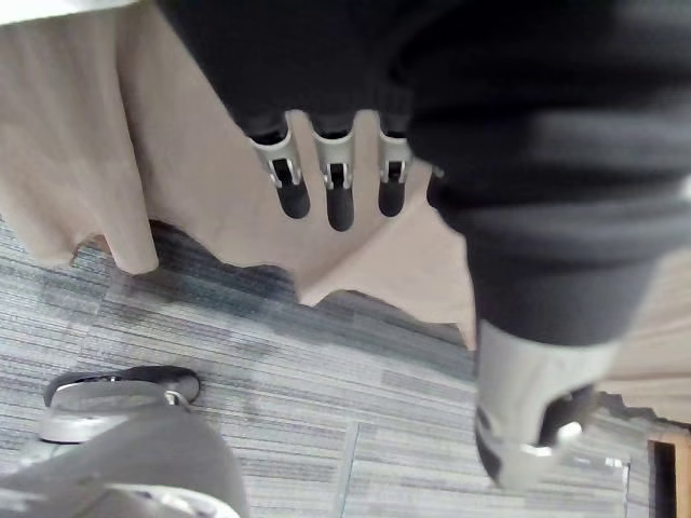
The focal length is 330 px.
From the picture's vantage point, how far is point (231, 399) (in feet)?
1.808

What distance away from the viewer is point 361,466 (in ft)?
2.105

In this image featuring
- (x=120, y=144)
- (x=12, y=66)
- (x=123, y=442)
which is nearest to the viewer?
(x=12, y=66)

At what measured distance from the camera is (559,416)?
2.73 inches

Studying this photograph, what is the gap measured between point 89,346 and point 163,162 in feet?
1.341

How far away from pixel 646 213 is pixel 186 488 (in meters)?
0.275

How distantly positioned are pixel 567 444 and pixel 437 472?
30.90 inches

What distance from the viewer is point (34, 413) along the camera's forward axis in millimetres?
432

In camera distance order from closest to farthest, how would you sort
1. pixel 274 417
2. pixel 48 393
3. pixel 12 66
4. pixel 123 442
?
1. pixel 12 66
2. pixel 123 442
3. pixel 48 393
4. pixel 274 417

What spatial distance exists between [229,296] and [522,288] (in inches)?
22.70

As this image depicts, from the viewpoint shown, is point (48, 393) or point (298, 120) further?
point (48, 393)

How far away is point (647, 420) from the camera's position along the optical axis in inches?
46.32

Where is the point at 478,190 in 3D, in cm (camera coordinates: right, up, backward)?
(2.2, 1.4, -5.7)

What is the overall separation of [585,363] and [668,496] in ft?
4.930

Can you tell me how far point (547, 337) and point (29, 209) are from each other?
40.5 cm

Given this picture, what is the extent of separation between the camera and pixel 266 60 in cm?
6.4

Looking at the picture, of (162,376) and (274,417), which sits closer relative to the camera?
(162,376)

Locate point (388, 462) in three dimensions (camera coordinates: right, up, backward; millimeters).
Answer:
(68, -396, -672)

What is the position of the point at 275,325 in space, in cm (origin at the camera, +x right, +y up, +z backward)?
(-14.7, -10.5, -60.7)

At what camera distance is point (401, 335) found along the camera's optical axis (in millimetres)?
742

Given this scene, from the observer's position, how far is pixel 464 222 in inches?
2.42

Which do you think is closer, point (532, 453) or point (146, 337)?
point (532, 453)

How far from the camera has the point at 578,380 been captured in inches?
2.53
